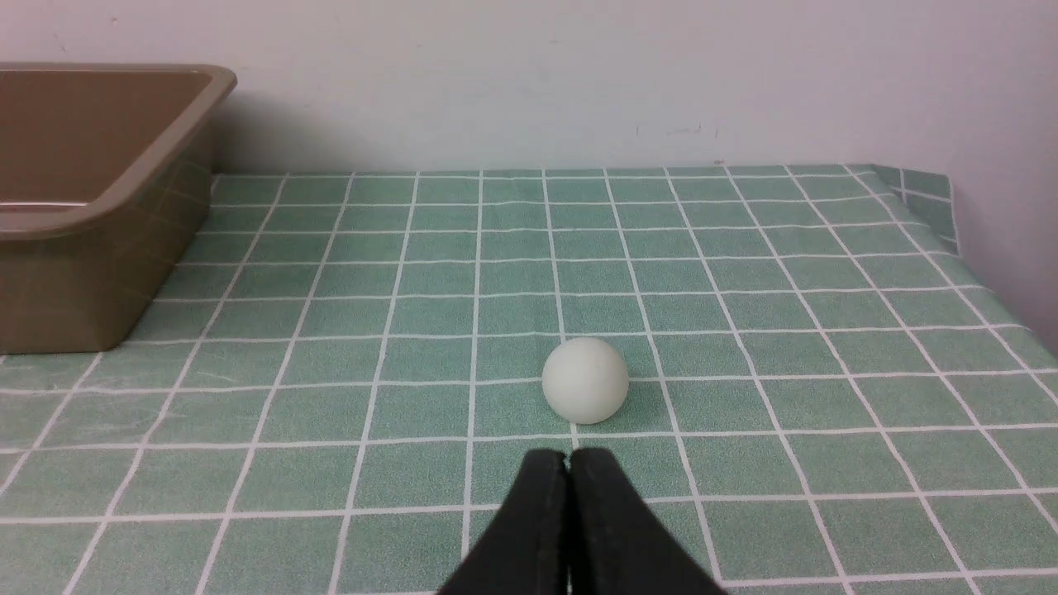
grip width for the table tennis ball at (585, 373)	0.040 meters
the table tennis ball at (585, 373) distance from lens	0.340 meters
